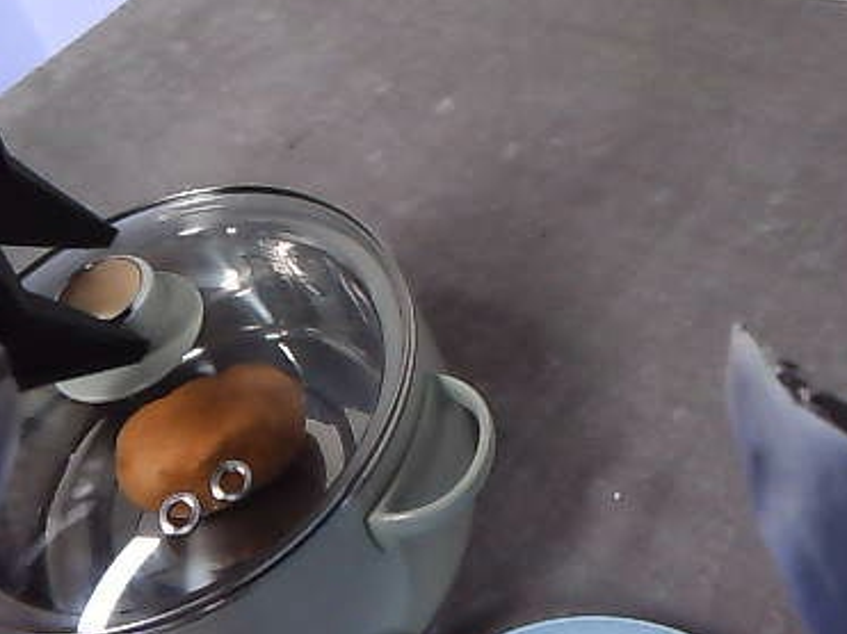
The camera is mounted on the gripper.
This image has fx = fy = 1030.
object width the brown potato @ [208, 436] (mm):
61
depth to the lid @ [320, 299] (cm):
53
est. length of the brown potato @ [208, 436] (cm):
9
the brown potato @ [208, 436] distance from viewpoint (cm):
47
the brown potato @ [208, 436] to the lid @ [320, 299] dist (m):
0.09
